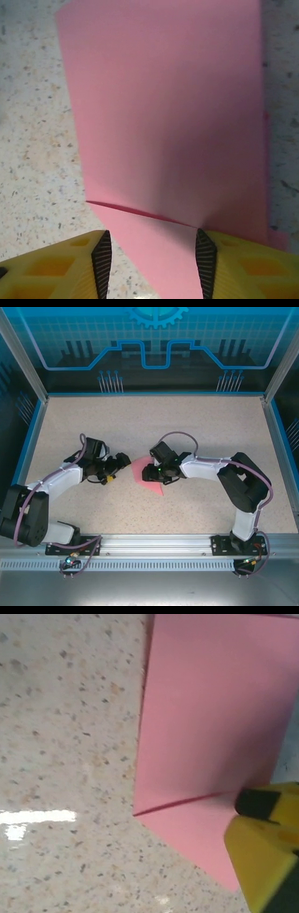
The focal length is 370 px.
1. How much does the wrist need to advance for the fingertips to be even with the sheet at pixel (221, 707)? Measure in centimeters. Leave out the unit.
10.0
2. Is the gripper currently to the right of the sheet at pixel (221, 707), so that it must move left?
No.
